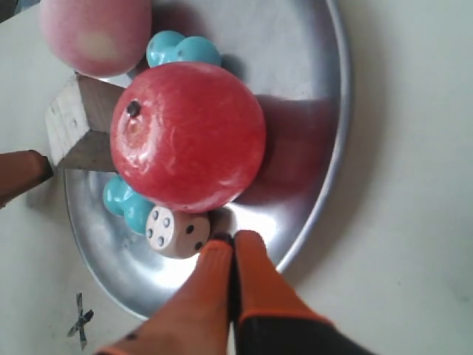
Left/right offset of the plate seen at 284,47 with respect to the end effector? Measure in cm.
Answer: right by 3.0 centimeters
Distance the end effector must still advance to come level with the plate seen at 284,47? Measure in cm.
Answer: 11.9 centimeters
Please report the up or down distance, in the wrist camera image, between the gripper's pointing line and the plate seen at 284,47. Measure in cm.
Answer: up by 6.0 centimeters
